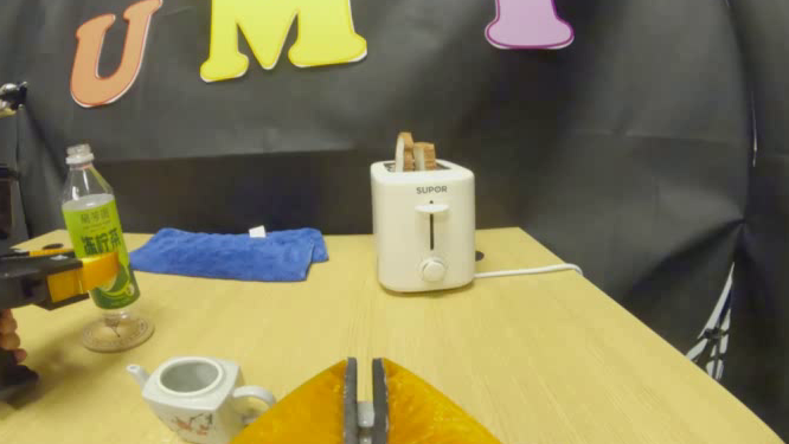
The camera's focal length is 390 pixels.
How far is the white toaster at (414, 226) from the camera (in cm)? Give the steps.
True size: about 12.6 cm
Edge pixels: (373, 227), (474, 225)
Apparent size = sqrt((474 - 373)^2 + (227 - 225)^2) = 101 px
Depth = focal length * true size / apparent size = 390 * 12.6 / 101 = 48.7 cm
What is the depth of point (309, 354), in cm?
35.1
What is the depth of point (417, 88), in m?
0.642
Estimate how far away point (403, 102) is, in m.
0.658
